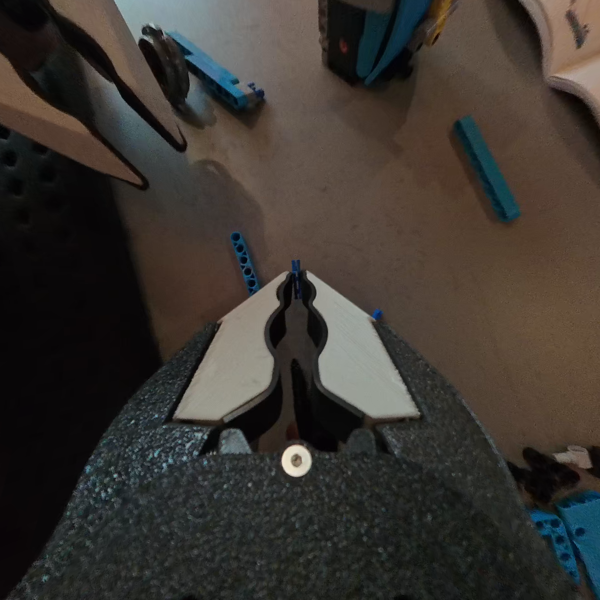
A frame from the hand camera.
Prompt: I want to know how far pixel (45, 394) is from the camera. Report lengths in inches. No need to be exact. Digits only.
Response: 6

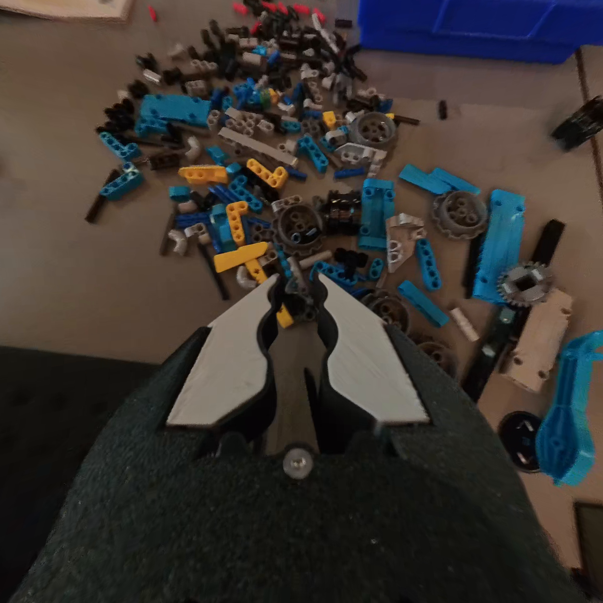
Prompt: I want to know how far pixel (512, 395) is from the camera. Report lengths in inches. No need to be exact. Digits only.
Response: 7

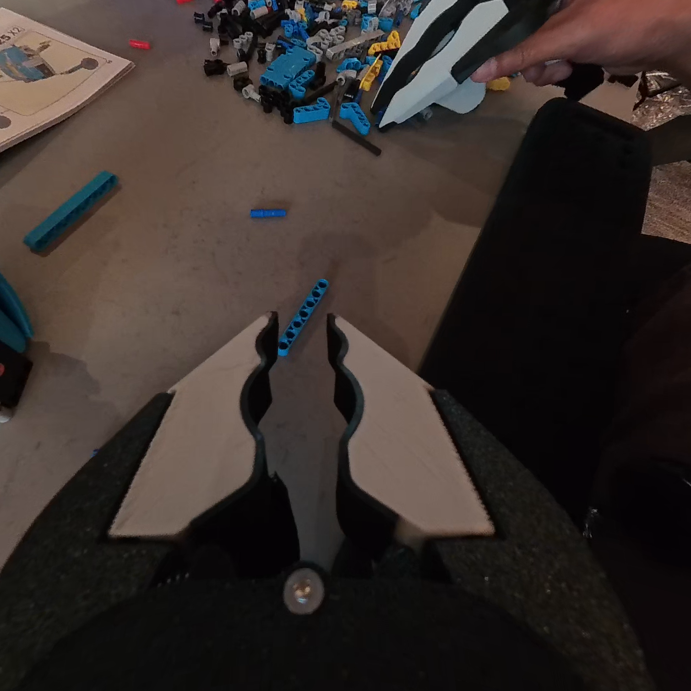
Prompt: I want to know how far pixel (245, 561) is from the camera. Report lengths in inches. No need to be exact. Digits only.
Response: 6

